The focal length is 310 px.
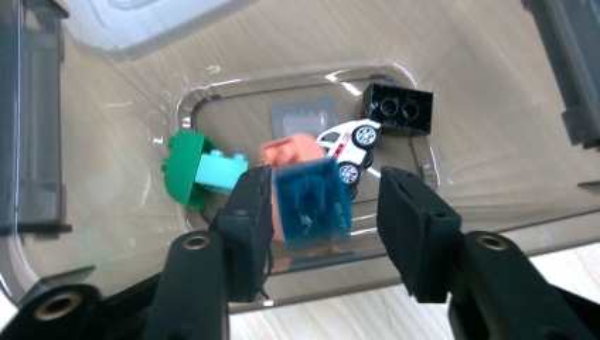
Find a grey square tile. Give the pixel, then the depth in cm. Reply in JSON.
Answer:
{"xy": [304, 118], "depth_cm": 24.2}

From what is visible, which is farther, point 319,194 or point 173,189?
point 173,189

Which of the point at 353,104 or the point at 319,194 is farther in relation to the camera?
the point at 353,104

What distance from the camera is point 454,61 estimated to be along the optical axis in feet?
0.859

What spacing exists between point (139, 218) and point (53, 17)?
138 mm

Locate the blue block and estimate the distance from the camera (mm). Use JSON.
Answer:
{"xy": [313, 204], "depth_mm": 160}

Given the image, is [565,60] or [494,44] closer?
[565,60]

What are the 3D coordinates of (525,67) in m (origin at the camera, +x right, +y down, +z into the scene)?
(0.196, -0.089, 0.265)

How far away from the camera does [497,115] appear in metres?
0.254

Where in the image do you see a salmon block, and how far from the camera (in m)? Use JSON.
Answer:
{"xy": [283, 152], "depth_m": 0.185}

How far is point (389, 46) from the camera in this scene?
0.261 meters

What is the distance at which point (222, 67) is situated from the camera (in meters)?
0.249

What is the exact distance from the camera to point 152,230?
221 mm

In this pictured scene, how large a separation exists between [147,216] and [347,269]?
177 millimetres

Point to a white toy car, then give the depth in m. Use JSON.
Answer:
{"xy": [348, 145], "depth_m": 0.195}

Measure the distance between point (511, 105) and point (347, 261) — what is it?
0.794 ft

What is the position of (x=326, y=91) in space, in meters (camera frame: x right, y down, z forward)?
(0.021, -0.063, 0.247)

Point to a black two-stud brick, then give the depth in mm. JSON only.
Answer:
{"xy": [399, 108], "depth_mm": 221}

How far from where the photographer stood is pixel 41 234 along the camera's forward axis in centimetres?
10.2

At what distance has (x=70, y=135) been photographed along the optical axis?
23.2cm

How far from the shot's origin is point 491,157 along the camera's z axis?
0.246 meters
